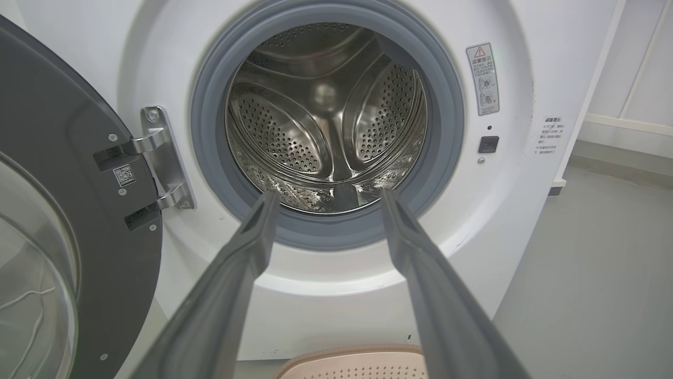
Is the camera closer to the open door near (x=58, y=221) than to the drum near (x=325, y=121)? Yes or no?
Yes.
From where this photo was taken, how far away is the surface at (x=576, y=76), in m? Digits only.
0.277
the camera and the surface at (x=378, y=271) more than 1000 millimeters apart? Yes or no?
No.
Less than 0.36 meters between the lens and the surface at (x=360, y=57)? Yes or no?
No.
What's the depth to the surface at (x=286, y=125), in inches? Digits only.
28.8
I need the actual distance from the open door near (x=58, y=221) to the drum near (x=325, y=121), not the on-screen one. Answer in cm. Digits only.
60.4
